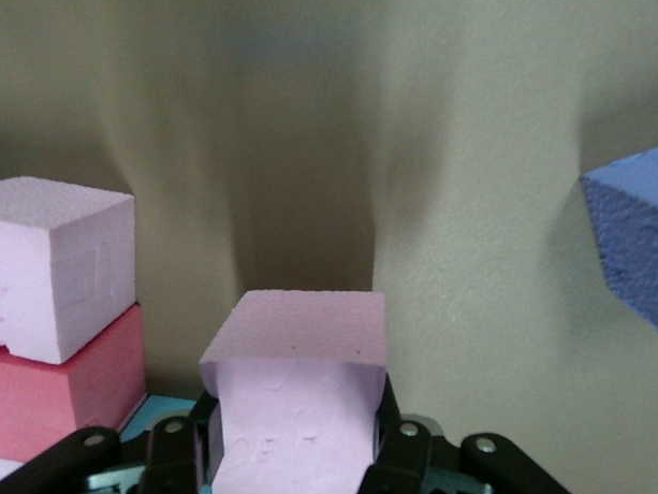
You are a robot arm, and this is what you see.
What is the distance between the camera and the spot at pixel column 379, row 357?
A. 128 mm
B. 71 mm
A.
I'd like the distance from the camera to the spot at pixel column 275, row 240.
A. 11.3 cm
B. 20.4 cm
B.
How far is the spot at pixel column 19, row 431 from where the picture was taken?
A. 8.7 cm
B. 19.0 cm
B.
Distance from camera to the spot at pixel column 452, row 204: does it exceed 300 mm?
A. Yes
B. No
B.
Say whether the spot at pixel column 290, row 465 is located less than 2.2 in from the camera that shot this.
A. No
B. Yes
A.
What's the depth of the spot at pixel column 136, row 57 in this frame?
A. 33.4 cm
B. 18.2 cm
B.
